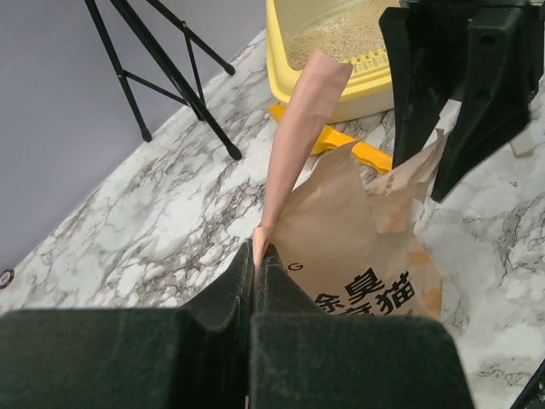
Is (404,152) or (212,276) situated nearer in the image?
(404,152)

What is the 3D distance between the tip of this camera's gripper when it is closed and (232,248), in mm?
342

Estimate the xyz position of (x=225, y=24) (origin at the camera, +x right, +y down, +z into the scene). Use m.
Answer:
(-0.103, -0.385, 0.691)

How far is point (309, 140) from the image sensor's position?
0.118 metres

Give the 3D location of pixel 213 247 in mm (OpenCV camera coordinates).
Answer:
(-91, 58, 496)

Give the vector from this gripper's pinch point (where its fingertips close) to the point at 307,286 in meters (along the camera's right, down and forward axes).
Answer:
(0.022, 0.019, 0.013)

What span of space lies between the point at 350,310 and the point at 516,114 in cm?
16.9

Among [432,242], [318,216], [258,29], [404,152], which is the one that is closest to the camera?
[318,216]

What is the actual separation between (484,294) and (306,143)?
0.324 meters

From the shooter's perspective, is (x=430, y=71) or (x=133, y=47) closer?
(x=430, y=71)

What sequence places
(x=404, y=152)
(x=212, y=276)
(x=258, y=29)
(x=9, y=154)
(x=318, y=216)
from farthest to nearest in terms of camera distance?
(x=258, y=29) → (x=9, y=154) → (x=212, y=276) → (x=404, y=152) → (x=318, y=216)

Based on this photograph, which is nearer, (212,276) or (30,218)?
(212,276)

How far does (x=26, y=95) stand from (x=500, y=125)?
648 millimetres

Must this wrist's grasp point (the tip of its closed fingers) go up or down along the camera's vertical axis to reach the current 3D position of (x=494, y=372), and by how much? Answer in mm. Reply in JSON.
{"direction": "down", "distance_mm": 135}

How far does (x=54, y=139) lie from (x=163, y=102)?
21.1 centimetres

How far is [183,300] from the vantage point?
0.470 metres

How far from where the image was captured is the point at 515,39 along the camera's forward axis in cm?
16.3

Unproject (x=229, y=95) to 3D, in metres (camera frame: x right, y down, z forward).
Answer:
(-0.091, -0.226, 0.669)

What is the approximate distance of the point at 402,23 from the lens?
198 millimetres

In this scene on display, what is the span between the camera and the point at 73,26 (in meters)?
0.530

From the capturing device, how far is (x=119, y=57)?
1.864 feet

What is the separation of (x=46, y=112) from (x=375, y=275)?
620 mm

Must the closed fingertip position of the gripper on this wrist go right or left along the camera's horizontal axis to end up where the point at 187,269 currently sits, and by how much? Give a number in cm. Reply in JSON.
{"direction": "left", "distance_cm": 12.3}

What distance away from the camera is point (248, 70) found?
2.263ft

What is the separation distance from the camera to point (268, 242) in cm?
12.9

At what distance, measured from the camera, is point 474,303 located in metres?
0.342

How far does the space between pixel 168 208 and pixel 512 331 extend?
1.638 feet
